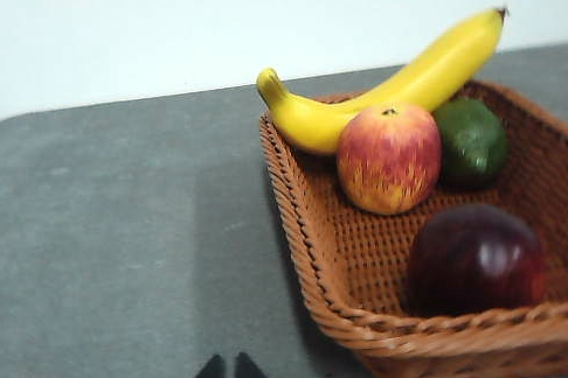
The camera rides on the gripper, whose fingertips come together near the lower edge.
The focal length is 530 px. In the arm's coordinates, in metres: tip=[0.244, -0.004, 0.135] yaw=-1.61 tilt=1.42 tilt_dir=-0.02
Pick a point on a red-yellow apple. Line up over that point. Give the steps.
Red-yellow apple: pixel (388, 158)
Going straight down, the gripper lands: below the image
Error right in the image ~ 0.096 m
Error up in the image ~ 0.231 m
Image right, in the arm's axes = (cos(yaw), sin(yaw)) = (cos(-1.61), sin(-1.61)) = (-0.039, -0.999)
Image up, in the arm's axes = (-sin(yaw), cos(yaw)) = (0.999, -0.039)
Move = error right * image right + error up * image up = 0.096 * (-0.039, -0.999) + 0.231 * (0.999, -0.039) = (0.227, -0.105) m
New position = tip + move = (0.244, -0.004) + (0.227, -0.105) = (0.471, -0.109) m
Distance to move = sqrt(0.227**2 + (-0.105)**2) = 0.250 m
Lined up already (within 0.02 m)? 0.250 >= 0.02, so no
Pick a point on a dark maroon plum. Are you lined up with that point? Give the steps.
Dark maroon plum: pixel (476, 259)
Going straight down, the gripper lands: below the image
Error right in the image ~ 0.107 m
Error up in the image ~ 0.117 m
Image right, in the arm's axes = (cos(yaw), sin(yaw)) = (cos(-1.61), sin(-1.61)) = (-0.039, -0.999)
Image up, in the arm's axes = (-sin(yaw), cos(yaw)) = (0.999, -0.039)
Move = error right * image right + error up * image up = 0.107 * (-0.039, -0.999) + 0.117 * (0.999, -0.039) = (0.113, -0.111) m
New position = tip + move = (0.244, -0.004) + (0.113, -0.111) = (0.357, -0.115) m
Distance to move = sqrt(0.113**2 + (-0.111)**2) = 0.158 m
Lined up (within 0.02 m)? 0.158 >= 0.02, so no
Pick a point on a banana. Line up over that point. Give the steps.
Banana: pixel (397, 82)
Going straight down, the gripper lands: below the image
Error right in the image ~ 0.125 m
Error up in the image ~ 0.321 m
Image right, in the arm's axes = (cos(yaw), sin(yaw)) = (cos(-1.61), sin(-1.61)) = (-0.039, -0.999)
Image up, in the arm's axes = (-sin(yaw), cos(yaw)) = (0.999, -0.039)
Move = error right * image right + error up * image up = 0.125 * (-0.039, -0.999) + 0.321 * (0.999, -0.039) = (0.316, -0.137) m
New position = tip + move = (0.244, -0.004) + (0.316, -0.137) = (0.560, -0.141) m
Distance to move = sqrt(0.316**2 + (-0.137)**2) = 0.344 m
Lined up already (within 0.02 m)? 0.344 >= 0.02, so no
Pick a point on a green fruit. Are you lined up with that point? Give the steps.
Green fruit: pixel (470, 139)
Going straight down, the gripper lands: below the image
Error right in the image ~ 0.159 m
Error up in the image ~ 0.259 m
Image right, in the arm's axes = (cos(yaw), sin(yaw)) = (cos(-1.61), sin(-1.61)) = (-0.039, -0.999)
Image up, in the arm's axes = (-sin(yaw), cos(yaw)) = (0.999, -0.039)
Move = error right * image right + error up * image up = 0.159 * (-0.039, -0.999) + 0.259 * (0.999, -0.039) = (0.253, -0.169) m
New position = tip + move = (0.244, -0.004) + (0.253, -0.169) = (0.497, -0.173) m
Distance to move = sqrt(0.253**2 + (-0.169)**2) = 0.304 m
Lined up (within 0.02 m)? 0.304 >= 0.02, so no
